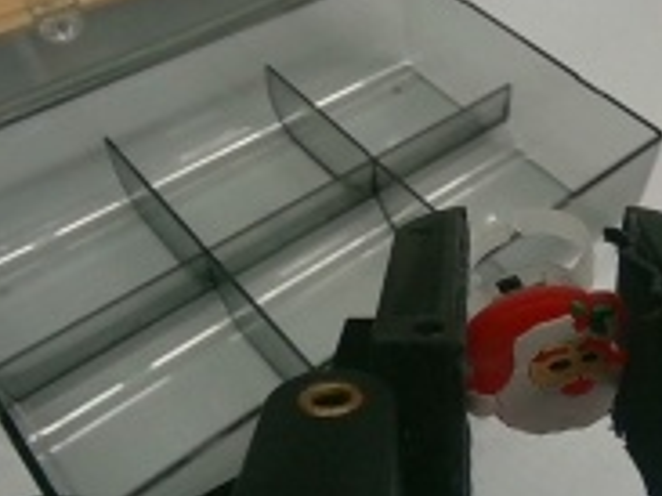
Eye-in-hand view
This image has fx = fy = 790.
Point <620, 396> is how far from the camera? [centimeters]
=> around 9.0 centimeters
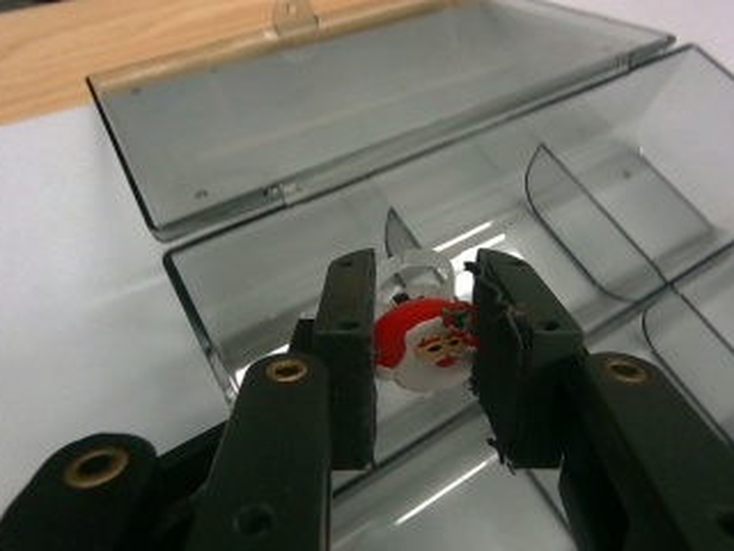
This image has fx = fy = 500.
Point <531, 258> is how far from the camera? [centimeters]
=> around 16.8 centimeters
